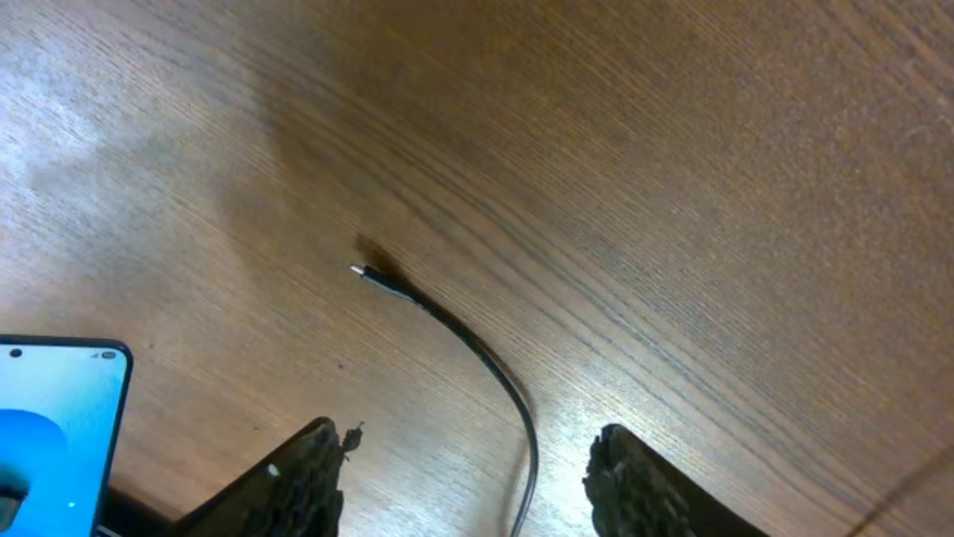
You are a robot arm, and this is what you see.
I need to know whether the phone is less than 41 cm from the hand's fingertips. yes
